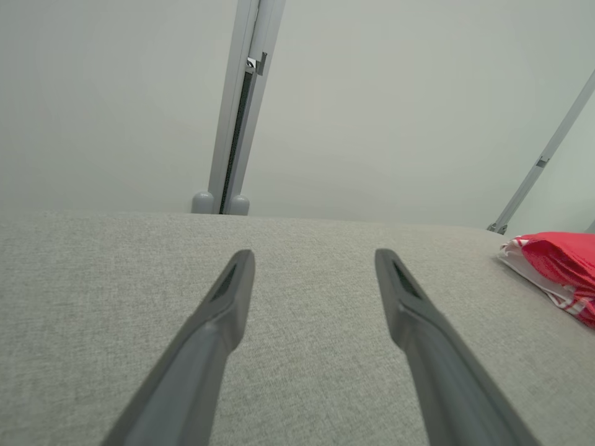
- Say which is nearer to the lens: point x=152, y=342 or point x=331, y=175. Reply in plain English.
- Looks like point x=152, y=342.
- the depth at point x=255, y=330? No need to be exact. Reply in plain English.
- 0.17 m or so.
- Which would the camera see as farther away: point x=327, y=31 or point x=405, y=217? Reply in plain English.
- The more distant is point x=405, y=217.
- Need the closer of point x=527, y=72 and point x=317, y=266 to the camera. Reply in plain English.
- Point x=317, y=266 is nearer the lens.
